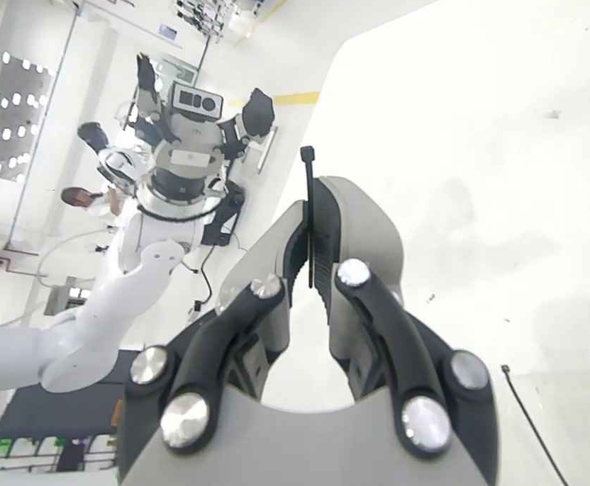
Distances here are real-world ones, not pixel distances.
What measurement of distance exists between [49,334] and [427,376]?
627 millimetres

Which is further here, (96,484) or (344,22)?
(344,22)

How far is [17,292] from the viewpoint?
5.650 m

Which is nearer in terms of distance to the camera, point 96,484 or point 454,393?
point 454,393

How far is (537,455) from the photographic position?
0.240 meters

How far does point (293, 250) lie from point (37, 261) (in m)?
7.161

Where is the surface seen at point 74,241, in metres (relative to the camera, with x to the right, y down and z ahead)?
(-3.906, -0.097, 5.837)

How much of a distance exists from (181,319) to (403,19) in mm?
3987

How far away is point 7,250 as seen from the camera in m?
5.638

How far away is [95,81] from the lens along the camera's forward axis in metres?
5.645

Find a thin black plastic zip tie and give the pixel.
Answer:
(308, 171)

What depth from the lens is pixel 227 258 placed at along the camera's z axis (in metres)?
3.122

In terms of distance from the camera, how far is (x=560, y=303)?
0.779 feet

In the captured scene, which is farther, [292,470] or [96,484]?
[96,484]

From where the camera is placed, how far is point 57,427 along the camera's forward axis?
407.7 cm

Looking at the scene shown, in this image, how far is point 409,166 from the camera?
1.297ft

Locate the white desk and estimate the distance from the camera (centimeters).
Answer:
(535, 82), 27.3 centimeters

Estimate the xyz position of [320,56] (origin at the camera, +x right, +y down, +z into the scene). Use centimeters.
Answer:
(20.7, -152.5, 234.9)

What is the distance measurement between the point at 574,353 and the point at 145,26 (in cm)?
734.3
